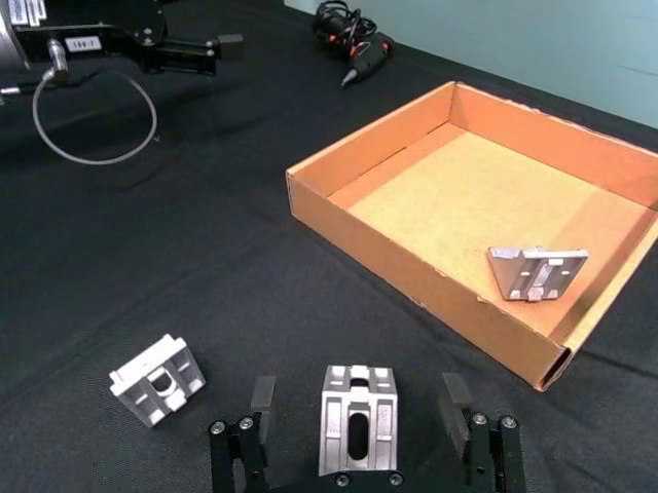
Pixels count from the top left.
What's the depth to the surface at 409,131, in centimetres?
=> 35.7
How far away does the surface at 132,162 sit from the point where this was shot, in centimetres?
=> 36.1
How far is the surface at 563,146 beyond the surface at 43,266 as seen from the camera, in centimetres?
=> 5.0
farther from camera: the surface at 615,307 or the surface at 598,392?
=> surface at 615,307
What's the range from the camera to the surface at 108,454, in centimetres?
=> 19.2
